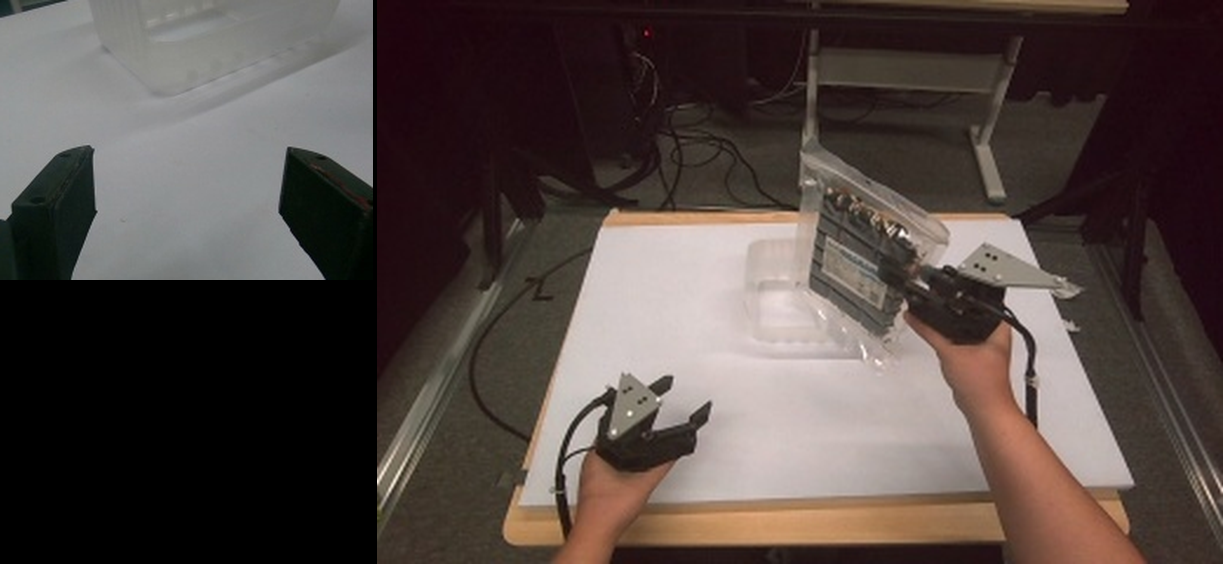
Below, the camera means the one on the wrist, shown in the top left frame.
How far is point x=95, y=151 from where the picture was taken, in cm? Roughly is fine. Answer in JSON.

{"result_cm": 22}

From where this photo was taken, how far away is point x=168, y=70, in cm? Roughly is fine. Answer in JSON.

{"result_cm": 25}

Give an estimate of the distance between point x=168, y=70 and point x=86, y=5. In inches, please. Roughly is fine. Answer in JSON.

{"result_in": 9}

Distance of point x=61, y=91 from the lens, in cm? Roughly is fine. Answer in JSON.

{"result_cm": 27}

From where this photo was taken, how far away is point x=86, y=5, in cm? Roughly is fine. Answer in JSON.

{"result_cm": 41}

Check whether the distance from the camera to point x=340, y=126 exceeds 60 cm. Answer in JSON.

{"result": false}

